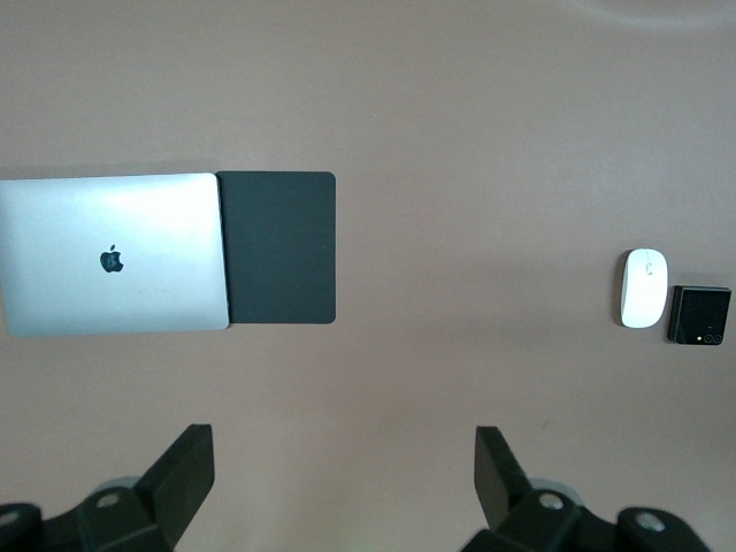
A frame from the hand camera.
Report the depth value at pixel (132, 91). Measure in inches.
22.6

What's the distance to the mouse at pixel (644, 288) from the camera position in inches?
24.1

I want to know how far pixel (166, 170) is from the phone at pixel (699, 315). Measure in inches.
30.3

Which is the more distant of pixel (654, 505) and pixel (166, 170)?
pixel (654, 505)

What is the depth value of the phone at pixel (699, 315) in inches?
24.9

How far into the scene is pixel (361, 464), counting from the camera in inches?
26.0

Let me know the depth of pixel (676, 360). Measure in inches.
25.8

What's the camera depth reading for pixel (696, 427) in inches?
26.5

